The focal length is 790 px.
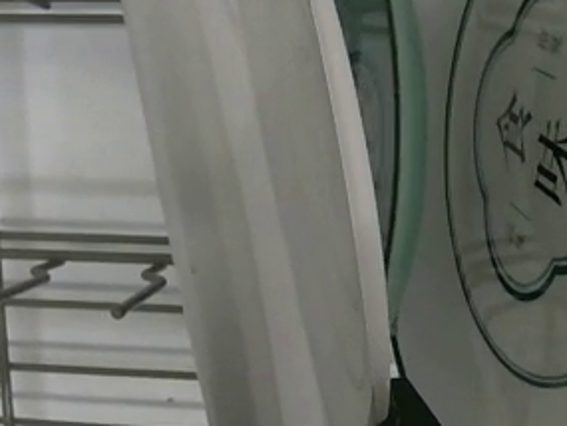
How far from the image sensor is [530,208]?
21.3 centimetres

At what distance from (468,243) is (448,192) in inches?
0.97

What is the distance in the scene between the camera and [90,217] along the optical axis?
1.191 ft

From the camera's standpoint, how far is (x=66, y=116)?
360 mm

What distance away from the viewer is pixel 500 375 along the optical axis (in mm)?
227

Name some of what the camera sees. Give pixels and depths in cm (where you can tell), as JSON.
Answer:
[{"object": "small blue-green plate", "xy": [367, 30]}, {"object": "white teal-rimmed plate", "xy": [564, 130], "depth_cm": 19.5}]

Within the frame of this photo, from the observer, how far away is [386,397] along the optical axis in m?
0.12

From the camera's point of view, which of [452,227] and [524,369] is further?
[452,227]

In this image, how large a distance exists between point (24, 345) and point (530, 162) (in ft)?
0.86

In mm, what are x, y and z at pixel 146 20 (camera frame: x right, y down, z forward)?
(-11, -15, 66)

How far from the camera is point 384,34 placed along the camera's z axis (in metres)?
0.19

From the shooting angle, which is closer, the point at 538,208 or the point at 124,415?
the point at 538,208

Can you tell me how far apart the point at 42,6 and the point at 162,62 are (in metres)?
0.31

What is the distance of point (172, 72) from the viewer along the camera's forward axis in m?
0.07

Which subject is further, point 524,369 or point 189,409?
point 189,409

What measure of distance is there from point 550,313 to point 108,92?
0.23 m

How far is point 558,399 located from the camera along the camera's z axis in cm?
19.2

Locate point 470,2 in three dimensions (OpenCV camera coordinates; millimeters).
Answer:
(60, -67, 253)
